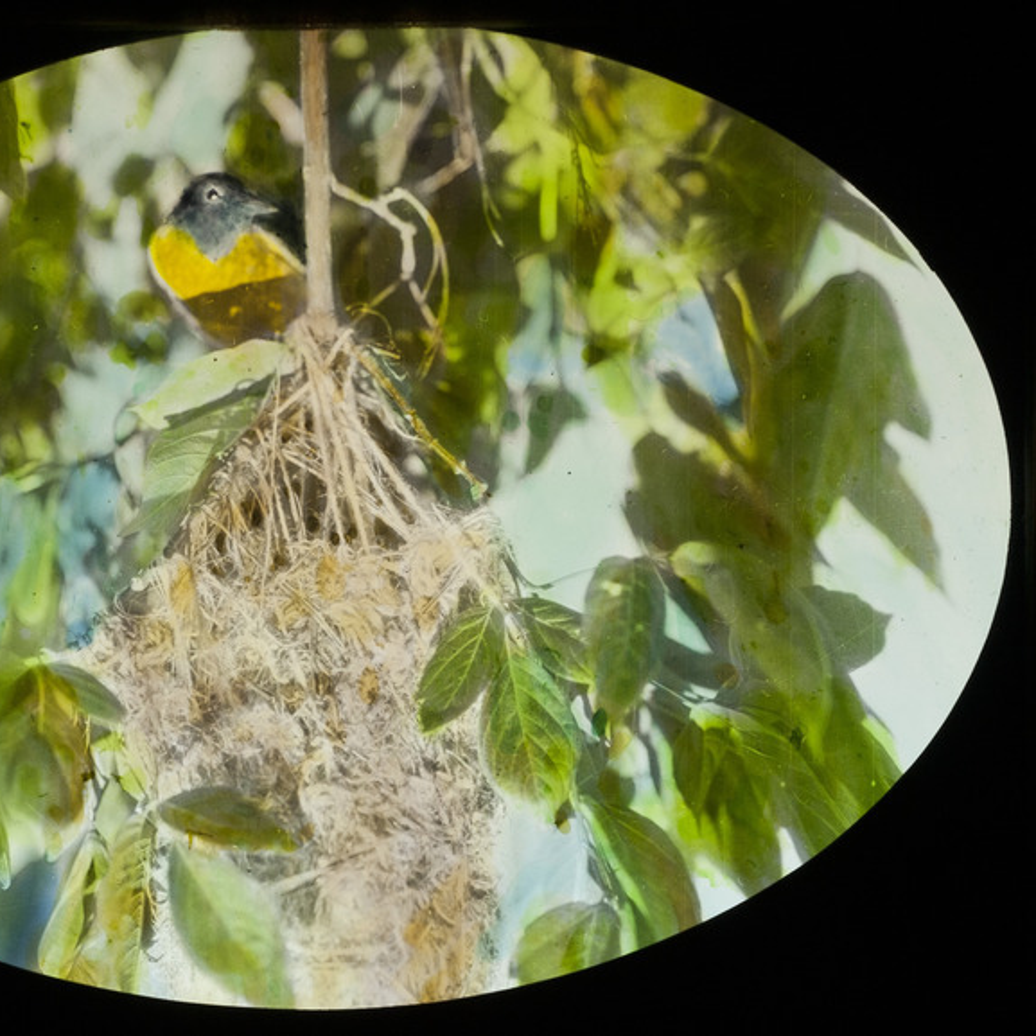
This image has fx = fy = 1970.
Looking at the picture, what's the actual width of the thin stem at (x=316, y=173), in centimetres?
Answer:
0.7 centimetres.
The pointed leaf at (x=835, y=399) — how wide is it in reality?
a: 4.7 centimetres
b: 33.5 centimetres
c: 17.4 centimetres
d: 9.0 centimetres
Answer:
a
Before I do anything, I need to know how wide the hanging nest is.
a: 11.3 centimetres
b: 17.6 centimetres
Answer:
a
